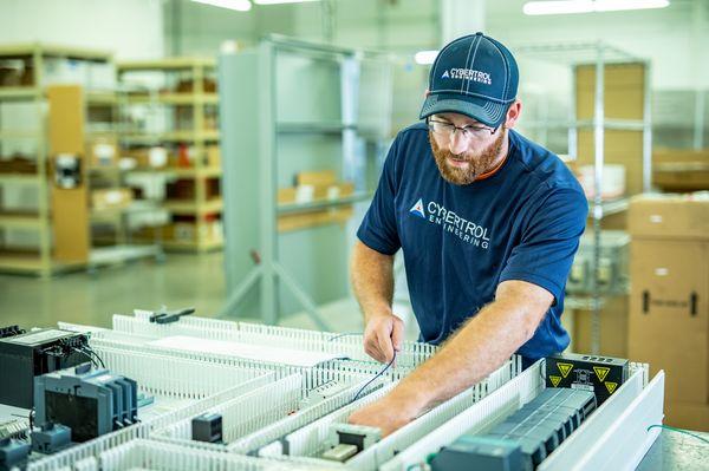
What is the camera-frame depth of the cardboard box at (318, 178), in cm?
575.8
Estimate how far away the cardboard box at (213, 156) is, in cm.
1002.3
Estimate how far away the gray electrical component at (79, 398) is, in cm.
131.3
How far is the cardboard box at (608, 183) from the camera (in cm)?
539.8
